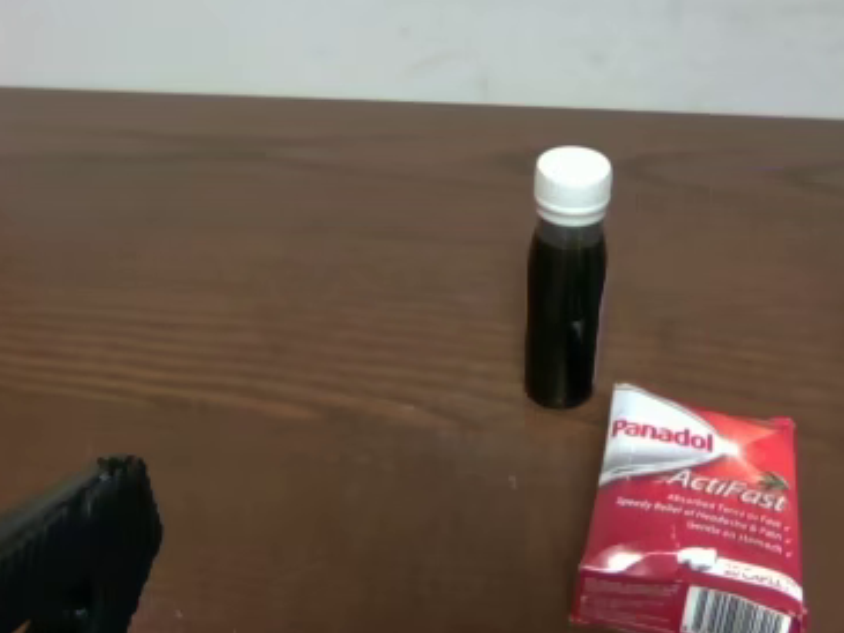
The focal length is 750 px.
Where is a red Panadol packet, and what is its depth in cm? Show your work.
Pixel: (690, 564)
Edge pixels: (594, 502), (799, 542)
Size in the image = √((799 - 594)² + (542 - 502)²) = 209 px
Physical size ≈ 6.6 cm
Distance from the camera = focal length · physical size / size in the image = 750 · 6.6 / 209 = 23.7 cm
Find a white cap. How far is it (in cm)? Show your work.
Pixel: (572, 172)
Edge pixels: (573, 146), (573, 225)
Size in the image = 225 - 146 = 79 px
Physical size ≈ 3.2 cm
Distance from the camera = focal length · physical size / size in the image = 750 · 3.2 / 79 = 30.4 cm
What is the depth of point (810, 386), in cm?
34.5
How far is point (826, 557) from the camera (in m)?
0.272
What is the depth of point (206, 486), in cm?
29.8
